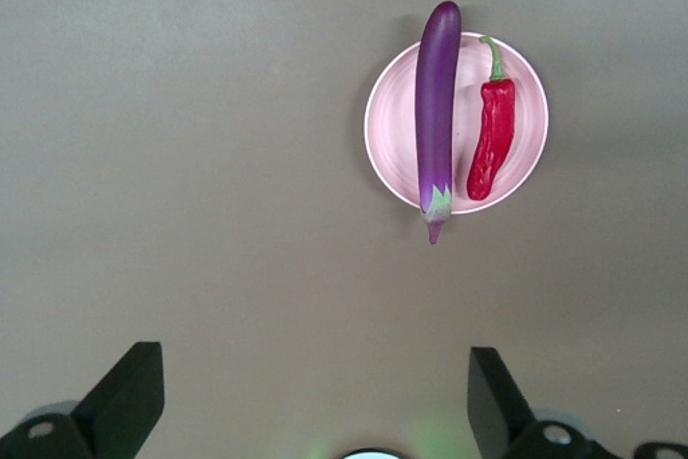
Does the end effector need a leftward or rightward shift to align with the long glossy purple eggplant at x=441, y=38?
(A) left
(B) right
B
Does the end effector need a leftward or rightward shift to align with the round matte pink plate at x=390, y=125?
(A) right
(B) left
A
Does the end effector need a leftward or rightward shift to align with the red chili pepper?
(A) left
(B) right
B
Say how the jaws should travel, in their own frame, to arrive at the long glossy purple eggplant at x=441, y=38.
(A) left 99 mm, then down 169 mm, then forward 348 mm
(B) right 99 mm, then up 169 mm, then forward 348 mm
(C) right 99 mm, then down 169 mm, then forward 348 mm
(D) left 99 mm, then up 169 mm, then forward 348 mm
B
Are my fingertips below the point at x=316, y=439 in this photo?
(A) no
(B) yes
A
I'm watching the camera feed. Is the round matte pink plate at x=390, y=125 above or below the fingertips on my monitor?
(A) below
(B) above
B
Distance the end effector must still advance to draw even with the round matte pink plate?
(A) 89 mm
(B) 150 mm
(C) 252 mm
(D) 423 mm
D
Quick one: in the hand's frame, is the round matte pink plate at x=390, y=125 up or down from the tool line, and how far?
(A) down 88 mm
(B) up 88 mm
B
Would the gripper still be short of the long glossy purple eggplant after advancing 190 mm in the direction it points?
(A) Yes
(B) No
A
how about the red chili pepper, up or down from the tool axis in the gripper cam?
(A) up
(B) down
A
